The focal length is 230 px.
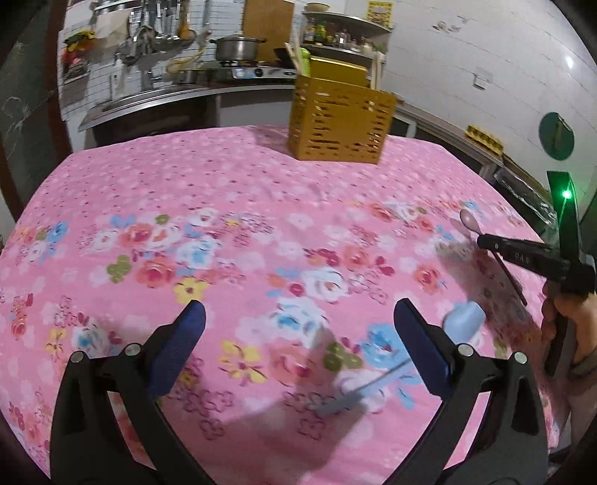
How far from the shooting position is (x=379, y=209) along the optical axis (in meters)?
0.27

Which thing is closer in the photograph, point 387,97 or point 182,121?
point 387,97

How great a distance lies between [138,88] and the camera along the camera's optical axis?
89.7 cm

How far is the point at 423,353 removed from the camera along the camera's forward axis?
0.246 ft

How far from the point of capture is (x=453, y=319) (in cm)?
16.1

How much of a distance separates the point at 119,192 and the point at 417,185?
0.44 metres

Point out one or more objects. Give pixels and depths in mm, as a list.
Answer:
- spoon (470, 222): 254 mm
- light-blue utensil (462, 318): 160 mm
- yellow slotted utensil holder (338, 122): 310 mm
- kitchen counter (179, 96): 708 mm
- pot (234, 47): 875 mm

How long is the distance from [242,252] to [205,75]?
4.629 ft

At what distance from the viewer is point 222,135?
38.0 cm

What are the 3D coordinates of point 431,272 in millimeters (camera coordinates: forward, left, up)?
(204, -135, -35)

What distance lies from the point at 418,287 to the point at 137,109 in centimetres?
98.9

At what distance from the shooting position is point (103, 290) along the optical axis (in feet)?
0.44

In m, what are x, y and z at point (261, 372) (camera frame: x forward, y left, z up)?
(0.123, 0.022, -0.083)

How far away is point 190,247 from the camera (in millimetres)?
186

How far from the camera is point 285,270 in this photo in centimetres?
18.5

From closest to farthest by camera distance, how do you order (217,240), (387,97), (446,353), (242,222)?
(446,353)
(217,240)
(242,222)
(387,97)

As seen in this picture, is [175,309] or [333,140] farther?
[333,140]

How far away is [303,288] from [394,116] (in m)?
1.38
